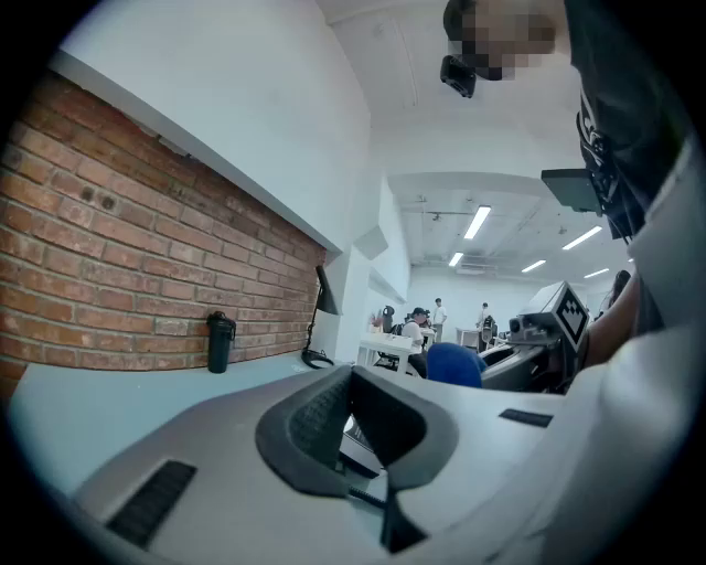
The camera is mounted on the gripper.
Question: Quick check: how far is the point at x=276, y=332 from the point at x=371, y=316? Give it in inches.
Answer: Best guess: 69.8 inches.

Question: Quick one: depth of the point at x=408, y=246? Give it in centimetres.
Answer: Looks like 482.1 centimetres.

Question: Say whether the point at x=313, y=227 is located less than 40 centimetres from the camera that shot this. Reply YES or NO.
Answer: NO.

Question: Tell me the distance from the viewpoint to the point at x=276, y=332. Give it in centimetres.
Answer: I'd say 78.6 centimetres.

